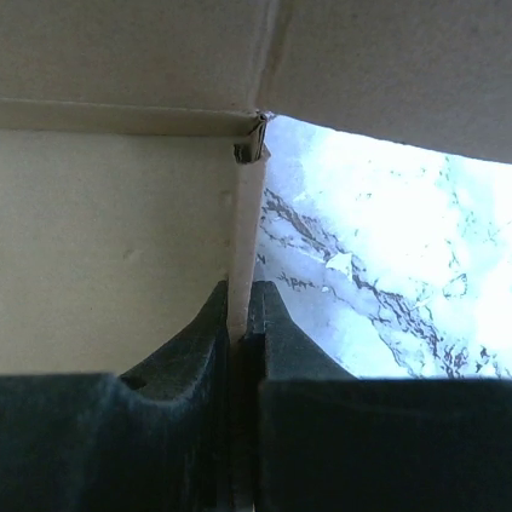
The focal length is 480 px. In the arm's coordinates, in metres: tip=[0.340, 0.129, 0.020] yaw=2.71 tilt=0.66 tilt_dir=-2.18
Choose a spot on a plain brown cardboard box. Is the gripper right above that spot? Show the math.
Plain brown cardboard box: pixel (53, 251)
Where the gripper would land: (243, 282)
Error right in the picture ≈ -0.059 m
Error up in the picture ≈ 0.013 m
Picture right, in the arm's axes = (cos(yaw), sin(yaw)) = (cos(2.71), sin(2.71)) = (-0.908, 0.418)
Picture up, in the arm's axes = (-sin(yaw), cos(yaw)) = (-0.418, -0.908)
Move = error right × picture right + error up × picture up = -0.059 × (-0.908, 0.418) + 0.013 × (-0.418, -0.908) = (0.048, -0.036) m
Goal = tip + move = (0.340, 0.129) + (0.048, -0.036) = (0.388, 0.093) m
Length of the move = √(0.048² + (-0.036)²) = 0.060 m
Lined up (within 0.02 m)? 0.060 ≥ 0.02, so no
